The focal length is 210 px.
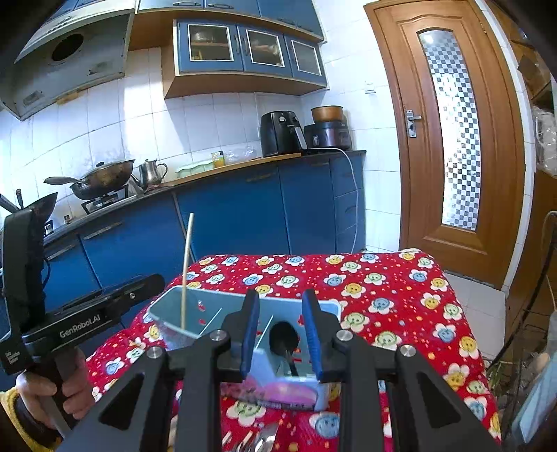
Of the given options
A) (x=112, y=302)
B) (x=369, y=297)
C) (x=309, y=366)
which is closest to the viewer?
(x=112, y=302)

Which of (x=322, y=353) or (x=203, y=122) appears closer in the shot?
(x=322, y=353)

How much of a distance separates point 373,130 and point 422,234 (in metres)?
0.779

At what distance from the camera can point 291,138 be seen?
3.721 ft

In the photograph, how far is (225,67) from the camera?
0.802 m

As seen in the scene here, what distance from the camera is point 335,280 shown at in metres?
0.372

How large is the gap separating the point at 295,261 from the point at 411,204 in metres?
1.159

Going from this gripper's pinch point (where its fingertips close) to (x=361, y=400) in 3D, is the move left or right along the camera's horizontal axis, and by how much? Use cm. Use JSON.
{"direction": "right", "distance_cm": 2.3}

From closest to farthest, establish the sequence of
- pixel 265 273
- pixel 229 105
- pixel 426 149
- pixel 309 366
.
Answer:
pixel 309 366, pixel 265 273, pixel 426 149, pixel 229 105

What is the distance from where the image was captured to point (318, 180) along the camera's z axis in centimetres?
110.6

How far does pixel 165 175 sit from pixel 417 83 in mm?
1606

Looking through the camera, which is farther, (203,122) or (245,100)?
(245,100)

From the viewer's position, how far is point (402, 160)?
113.3 centimetres

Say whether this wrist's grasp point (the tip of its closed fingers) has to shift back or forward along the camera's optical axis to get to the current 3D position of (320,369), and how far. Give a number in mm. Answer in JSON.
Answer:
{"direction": "back", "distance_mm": 61}

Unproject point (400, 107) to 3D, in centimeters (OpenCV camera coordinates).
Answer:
(75.7, -83.6, 98.3)

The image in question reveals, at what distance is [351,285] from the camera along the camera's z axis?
1.150ft

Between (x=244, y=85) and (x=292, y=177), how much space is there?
734mm

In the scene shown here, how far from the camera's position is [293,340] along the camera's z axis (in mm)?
191

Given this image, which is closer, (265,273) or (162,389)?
(162,389)

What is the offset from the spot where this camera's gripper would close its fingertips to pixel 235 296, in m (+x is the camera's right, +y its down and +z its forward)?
(-0.046, 0.020, 0.082)

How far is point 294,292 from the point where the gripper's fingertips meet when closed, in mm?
241

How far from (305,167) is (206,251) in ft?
2.070

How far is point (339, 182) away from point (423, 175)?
560 mm

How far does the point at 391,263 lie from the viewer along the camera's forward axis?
0.384 meters

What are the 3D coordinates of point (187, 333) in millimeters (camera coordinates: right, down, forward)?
(-78, 79, 158)

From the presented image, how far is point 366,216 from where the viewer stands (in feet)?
5.012

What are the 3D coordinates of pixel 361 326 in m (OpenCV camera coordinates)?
(0.111, 0.115, 0.259)
